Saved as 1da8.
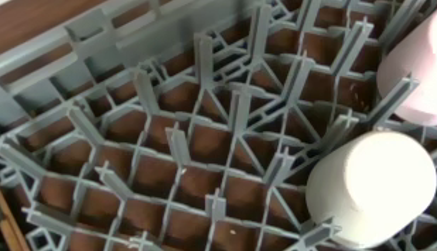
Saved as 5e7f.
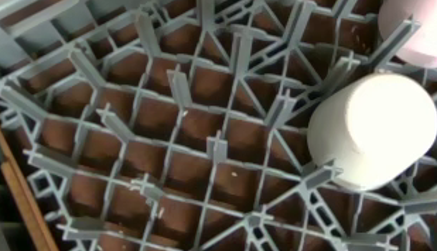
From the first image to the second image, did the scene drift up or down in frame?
up
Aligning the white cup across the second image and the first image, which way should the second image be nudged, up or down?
down
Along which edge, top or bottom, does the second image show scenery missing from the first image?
bottom
